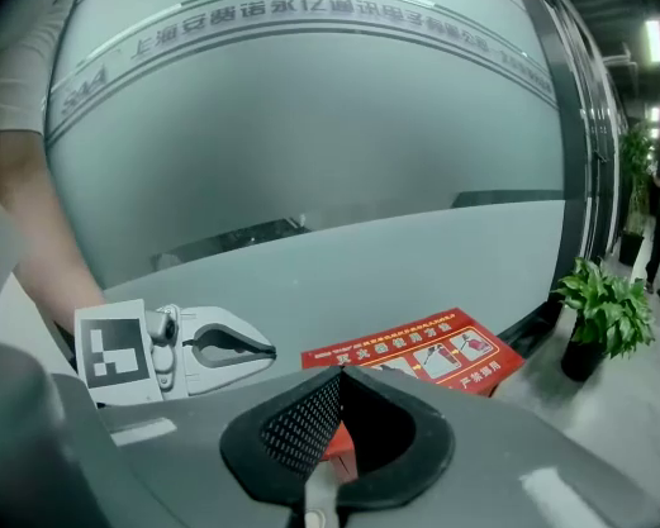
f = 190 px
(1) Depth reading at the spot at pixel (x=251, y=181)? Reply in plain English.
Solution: From where the picture was taken, the spot at pixel (x=251, y=181) is about 34.5 cm away.
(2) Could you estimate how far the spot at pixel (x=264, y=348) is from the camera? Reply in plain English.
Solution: The camera sees the spot at pixel (x=264, y=348) at a depth of 20.2 cm.
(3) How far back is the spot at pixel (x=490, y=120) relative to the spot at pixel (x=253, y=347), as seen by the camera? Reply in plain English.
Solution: The difference in camera distance, the spot at pixel (x=490, y=120) minus the spot at pixel (x=253, y=347), is 18.8 cm.
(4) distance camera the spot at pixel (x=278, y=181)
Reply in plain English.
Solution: The range from the camera to the spot at pixel (x=278, y=181) is 35.6 cm.
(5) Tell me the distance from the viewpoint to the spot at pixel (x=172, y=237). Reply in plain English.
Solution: The camera is separated from the spot at pixel (x=172, y=237) by 34.0 cm.
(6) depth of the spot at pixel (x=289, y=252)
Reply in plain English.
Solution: The camera sees the spot at pixel (x=289, y=252) at a depth of 39.9 cm.
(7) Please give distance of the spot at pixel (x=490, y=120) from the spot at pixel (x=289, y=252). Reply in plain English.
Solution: Straight-line distance, the spot at pixel (x=490, y=120) to the spot at pixel (x=289, y=252): 69.4 cm.
